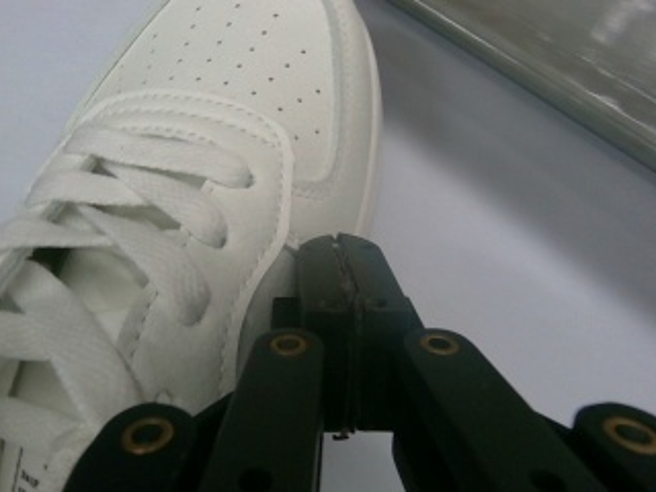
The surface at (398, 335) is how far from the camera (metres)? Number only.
0.080
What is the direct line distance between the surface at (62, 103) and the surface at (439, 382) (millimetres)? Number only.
199
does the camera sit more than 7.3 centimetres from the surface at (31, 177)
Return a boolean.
true
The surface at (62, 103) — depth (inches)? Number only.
7.4
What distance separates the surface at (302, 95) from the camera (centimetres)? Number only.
14.5
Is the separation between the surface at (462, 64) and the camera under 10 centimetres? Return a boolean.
false
